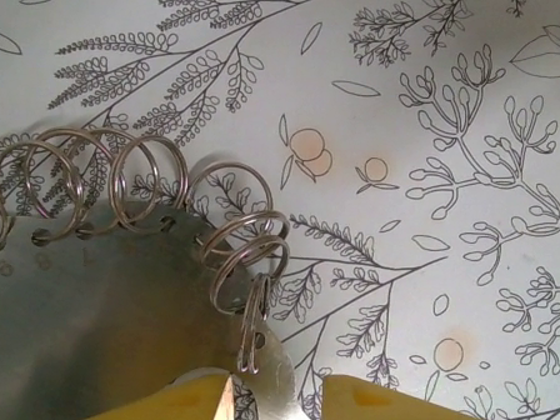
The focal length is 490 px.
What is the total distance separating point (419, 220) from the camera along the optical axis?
137 millimetres

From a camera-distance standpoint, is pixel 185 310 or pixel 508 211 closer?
pixel 185 310

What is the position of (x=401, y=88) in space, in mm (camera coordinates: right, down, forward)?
(35, -35, 139)

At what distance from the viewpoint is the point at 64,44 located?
0.119 m

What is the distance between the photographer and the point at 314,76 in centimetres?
13.3

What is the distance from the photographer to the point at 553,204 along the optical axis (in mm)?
148

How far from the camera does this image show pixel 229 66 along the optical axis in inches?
5.04

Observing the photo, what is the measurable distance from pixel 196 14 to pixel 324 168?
0.172ft

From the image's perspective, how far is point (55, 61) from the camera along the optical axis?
0.387 ft

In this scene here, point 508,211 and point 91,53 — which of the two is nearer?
point 91,53

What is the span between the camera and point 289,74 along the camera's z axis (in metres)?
0.132

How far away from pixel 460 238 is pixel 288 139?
0.057 meters

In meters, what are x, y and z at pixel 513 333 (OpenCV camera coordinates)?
(0.067, 0.035, 0.140)

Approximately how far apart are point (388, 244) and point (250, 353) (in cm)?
4.7

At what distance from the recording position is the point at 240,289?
122 millimetres

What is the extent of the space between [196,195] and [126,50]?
1.60 inches
